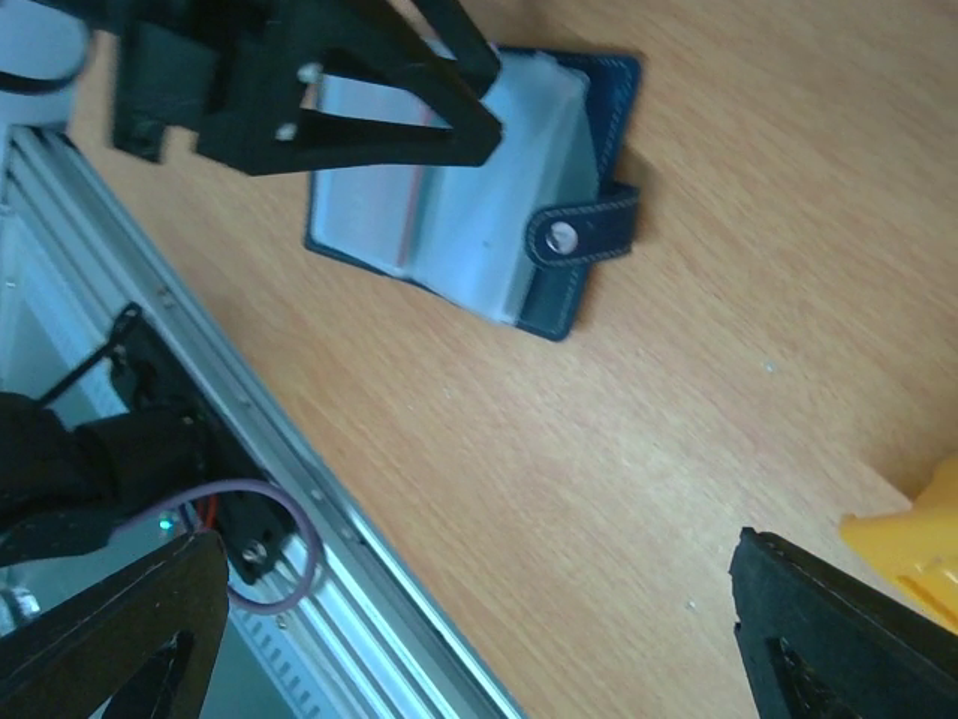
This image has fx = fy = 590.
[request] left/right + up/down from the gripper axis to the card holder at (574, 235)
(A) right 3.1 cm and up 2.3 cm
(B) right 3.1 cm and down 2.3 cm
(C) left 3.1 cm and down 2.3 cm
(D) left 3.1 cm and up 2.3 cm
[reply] A
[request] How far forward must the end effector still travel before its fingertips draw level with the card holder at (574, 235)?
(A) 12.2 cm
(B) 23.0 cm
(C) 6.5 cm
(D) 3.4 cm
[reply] A
